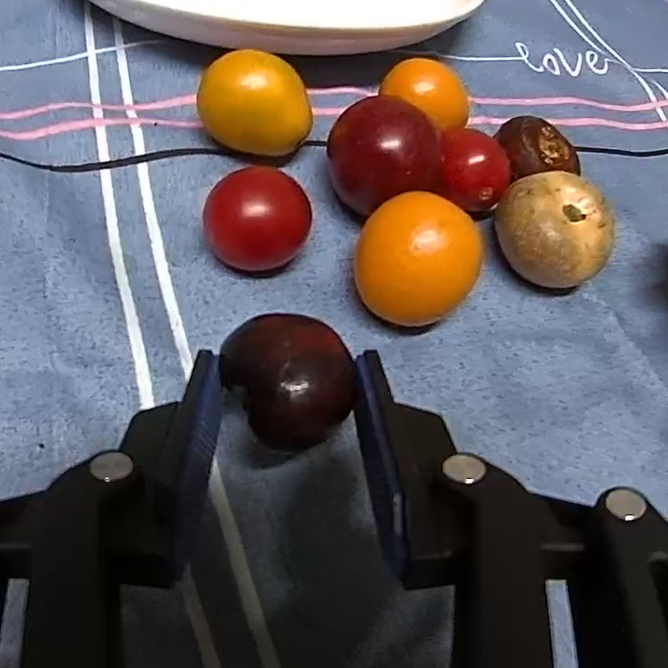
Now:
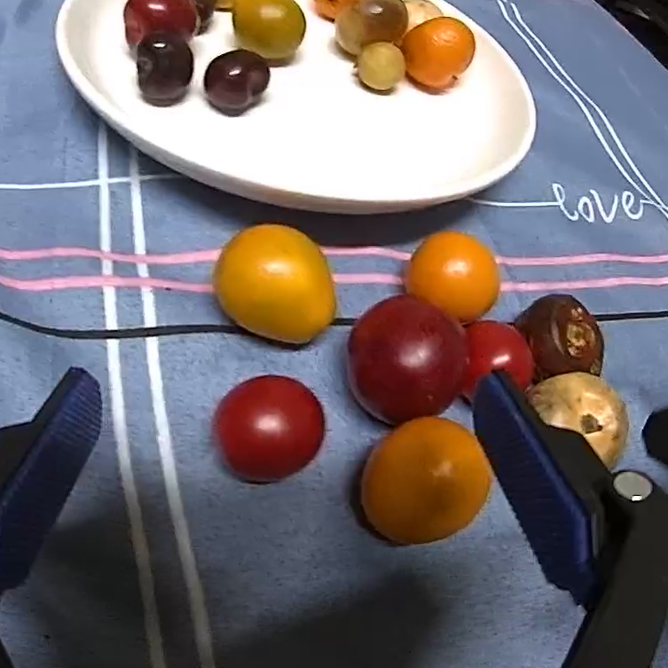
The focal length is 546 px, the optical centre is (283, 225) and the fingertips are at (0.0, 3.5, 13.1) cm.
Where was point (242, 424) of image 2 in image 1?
[230, 211]
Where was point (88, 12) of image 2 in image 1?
out of view
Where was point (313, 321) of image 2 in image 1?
[292, 124]
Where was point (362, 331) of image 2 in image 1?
[340, 128]
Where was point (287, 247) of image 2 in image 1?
[263, 62]
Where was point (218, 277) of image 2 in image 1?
[200, 95]
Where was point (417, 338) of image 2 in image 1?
[393, 124]
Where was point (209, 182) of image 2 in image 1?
[189, 34]
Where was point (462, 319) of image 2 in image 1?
[436, 125]
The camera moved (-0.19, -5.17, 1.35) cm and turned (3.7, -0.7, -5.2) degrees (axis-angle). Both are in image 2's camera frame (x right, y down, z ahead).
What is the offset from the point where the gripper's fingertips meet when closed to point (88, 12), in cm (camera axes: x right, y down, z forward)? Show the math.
Same point in image 1: out of view, so can't triangulate
Depth ≈ 26.1 cm
Right of the camera ≈ -10.4 cm
Down from the camera ≈ -11.3 cm
Offset = (right, down, depth) - fingertips = (-10.4, -11.3, 26.1) - (0.0, 3.5, 13.1) = (-10.4, -14.8, 13.0) cm
Between the fingers? no
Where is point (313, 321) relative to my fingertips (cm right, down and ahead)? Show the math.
Same point in image 1: (292, 124)
Lens distortion: small
Corrected for the turn = (292, 124) rotated by (-3.7, 0.7, 5.2) degrees = (306, 162)
Shift in y = 162 - 321 = -159 px
Pixels from centre = 162 - 225 = -63 px
Depth = (focal length × move down - pixels from centre × move ahead) / shift = (546 × (-5.17) - (-63) × 1.35) / (-159) = (-2822.82 - (-85.05)) / (-159) = -2737.77 / (-159) = 17.2 cm
Right of the camera = (x - centre x) × depth / focal length = (313 - 283) × 17.2 / 546 = 0.9 cm
Down from the camera = (y - centre y) × depth / focal length = (321 - 225) × 17.2 / 546 = 3.0 cm
Offset = (right, down, depth) - fingertips = (0.9, 3.0, 17.2) - (0.0, 3.5, 13.1) = (0.9, -0.5, 4.1) cm
Between the fingers? no
